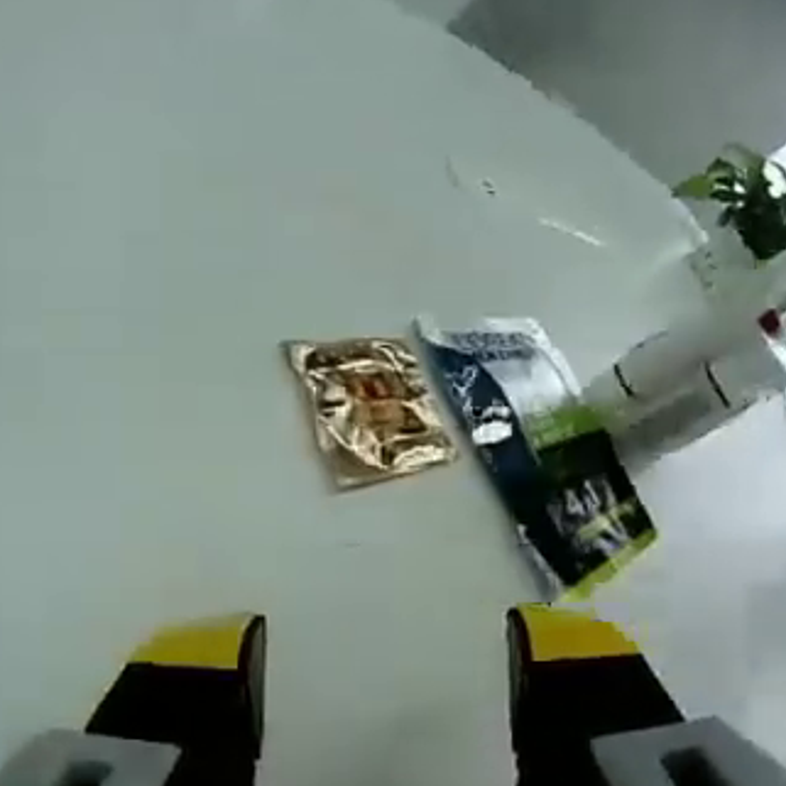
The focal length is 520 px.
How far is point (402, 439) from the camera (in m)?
0.209
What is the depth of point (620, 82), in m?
2.222
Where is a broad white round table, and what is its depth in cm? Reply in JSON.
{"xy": [13, 324], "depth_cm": 14.1}
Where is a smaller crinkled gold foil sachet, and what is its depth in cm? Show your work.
Pixel: (368, 410)
Opposite edges: (347, 338), (397, 476)
Apparent size = sqrt((397 - 347)^2 + (476 - 338)^2) = 147 px
Real size: about 6.3 cm
Distance = focal length * real size / apparent size = 520 * 6.3 / 147 = 22.3 cm
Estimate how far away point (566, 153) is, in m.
0.734
